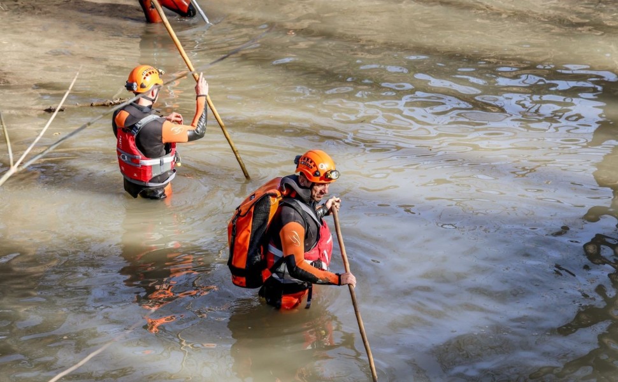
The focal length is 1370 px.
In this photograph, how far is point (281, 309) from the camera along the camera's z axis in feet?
42.5

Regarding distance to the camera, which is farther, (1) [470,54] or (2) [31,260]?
(1) [470,54]

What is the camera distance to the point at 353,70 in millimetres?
27906

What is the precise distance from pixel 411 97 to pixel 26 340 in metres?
13.9

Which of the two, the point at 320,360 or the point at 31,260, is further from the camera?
the point at 31,260

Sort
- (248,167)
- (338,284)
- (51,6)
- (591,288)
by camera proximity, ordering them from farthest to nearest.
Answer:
(51,6) → (248,167) → (591,288) → (338,284)

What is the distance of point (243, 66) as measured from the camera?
29.0 m

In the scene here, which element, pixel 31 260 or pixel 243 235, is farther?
pixel 31 260

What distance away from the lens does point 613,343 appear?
40.3 ft

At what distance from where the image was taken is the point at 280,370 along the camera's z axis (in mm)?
11891

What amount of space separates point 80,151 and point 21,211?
147 inches

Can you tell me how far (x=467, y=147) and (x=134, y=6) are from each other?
19661 millimetres

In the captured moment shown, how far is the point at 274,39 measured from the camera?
3234 cm

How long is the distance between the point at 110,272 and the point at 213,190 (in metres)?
4.39

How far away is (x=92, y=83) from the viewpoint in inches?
1052

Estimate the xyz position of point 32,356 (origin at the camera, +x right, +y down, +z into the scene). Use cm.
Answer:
(-238, 142, 1180)

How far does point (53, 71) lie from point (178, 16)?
9.00m

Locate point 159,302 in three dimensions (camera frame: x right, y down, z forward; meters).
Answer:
(-1.48, 1.10, 13.56)

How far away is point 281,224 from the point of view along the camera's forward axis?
11.2m

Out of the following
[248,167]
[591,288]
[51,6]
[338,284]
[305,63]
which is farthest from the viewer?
[51,6]

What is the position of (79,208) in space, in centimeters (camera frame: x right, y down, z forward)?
(-297, 23, 1780)

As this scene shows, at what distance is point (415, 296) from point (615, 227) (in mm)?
3516

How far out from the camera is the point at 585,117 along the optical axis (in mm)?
22937
